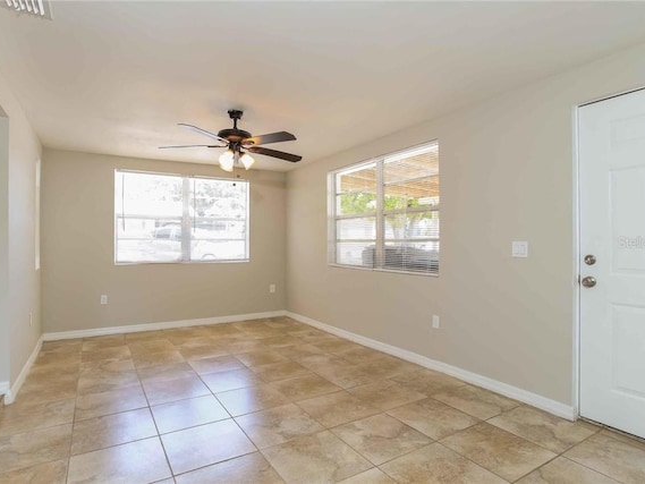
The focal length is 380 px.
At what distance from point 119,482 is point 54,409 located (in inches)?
48.8

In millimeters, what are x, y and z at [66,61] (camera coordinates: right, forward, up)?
(-1682, 2506, 1183)

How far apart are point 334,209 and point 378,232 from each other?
1005 mm

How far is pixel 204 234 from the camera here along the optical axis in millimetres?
5779

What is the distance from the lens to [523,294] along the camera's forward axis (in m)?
2.98

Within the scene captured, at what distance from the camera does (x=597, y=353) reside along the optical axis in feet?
8.54

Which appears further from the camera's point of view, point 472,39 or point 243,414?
point 243,414

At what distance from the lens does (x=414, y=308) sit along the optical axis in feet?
12.9

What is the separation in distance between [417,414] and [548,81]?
2.59 meters

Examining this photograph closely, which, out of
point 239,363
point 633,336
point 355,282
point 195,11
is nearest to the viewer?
point 195,11

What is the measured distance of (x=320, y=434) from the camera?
96.6 inches

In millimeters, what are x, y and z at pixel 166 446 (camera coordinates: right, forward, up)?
(-944, 2309, -1231)

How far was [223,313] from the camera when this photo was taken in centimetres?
584

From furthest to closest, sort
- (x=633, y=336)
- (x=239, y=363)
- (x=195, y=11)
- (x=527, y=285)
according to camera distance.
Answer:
1. (x=239, y=363)
2. (x=527, y=285)
3. (x=633, y=336)
4. (x=195, y=11)

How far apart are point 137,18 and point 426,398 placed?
3178 millimetres

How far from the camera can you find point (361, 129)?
4.04 m

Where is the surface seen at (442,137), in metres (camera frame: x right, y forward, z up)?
(1.14, 3.64, 0.99)

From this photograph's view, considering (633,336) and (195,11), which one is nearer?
(195,11)

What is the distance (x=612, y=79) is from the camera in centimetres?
249

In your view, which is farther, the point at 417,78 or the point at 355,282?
the point at 355,282

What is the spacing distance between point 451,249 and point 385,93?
4.98ft

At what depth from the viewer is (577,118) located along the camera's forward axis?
8.79 ft

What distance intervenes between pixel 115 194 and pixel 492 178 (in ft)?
15.3
